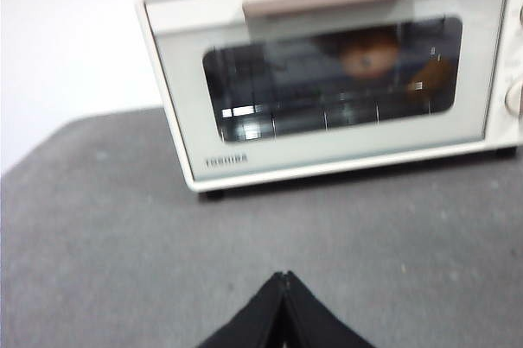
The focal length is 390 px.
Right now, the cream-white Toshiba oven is 284 millimeters from the gripper tips.
